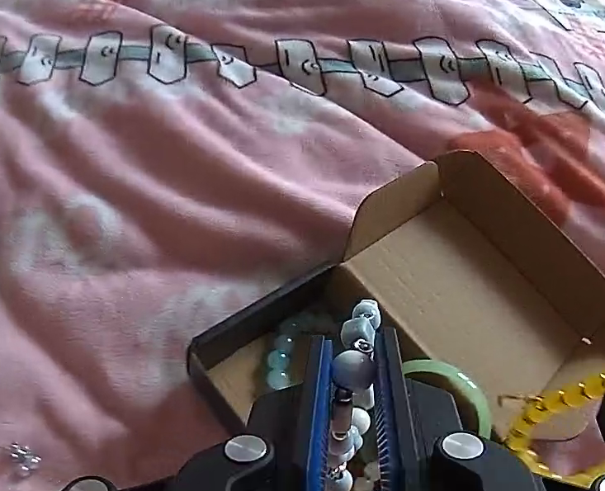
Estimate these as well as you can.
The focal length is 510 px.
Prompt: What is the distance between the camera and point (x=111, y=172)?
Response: around 33.8 cm

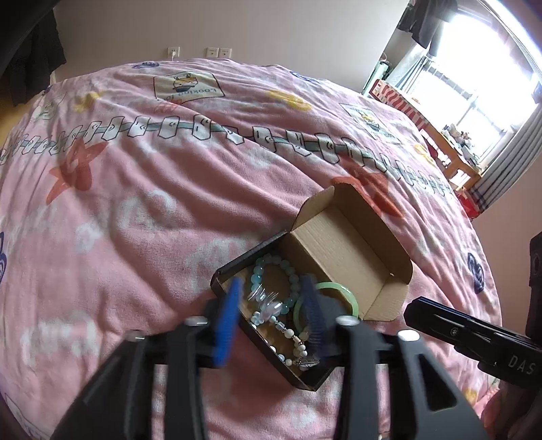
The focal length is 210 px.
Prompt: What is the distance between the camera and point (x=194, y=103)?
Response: around 37.0 cm

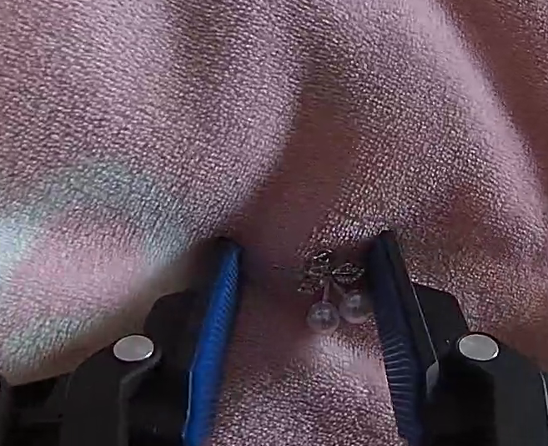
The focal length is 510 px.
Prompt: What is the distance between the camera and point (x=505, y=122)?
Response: around 12.0 cm

